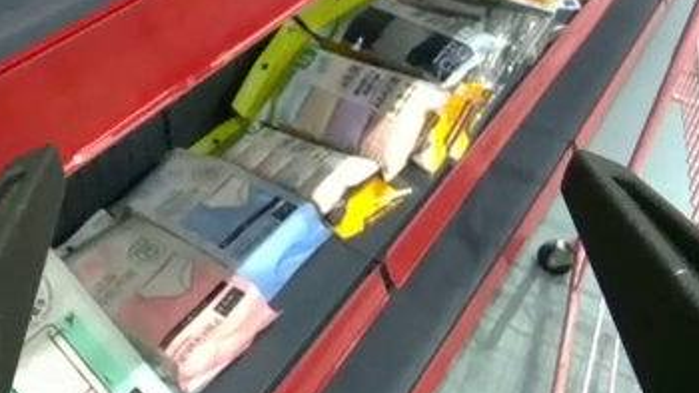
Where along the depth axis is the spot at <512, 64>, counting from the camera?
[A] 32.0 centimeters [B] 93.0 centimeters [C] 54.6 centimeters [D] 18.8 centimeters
B
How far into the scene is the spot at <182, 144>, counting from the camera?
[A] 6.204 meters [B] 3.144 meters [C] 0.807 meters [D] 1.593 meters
C
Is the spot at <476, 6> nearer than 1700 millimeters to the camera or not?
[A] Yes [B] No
A
